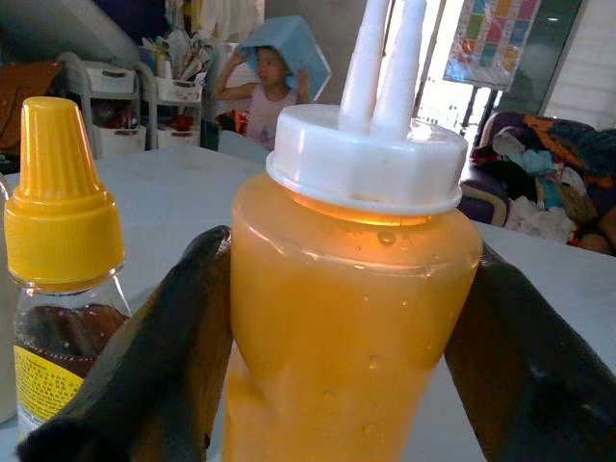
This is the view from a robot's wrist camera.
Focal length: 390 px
(1) How far is the orange bottle at (351, 318) from me, looking through this camera in millimeters?
Solution: around 64 mm
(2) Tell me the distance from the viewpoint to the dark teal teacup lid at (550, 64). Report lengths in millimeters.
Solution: No dark teal teacup lid in view, so I can't say.
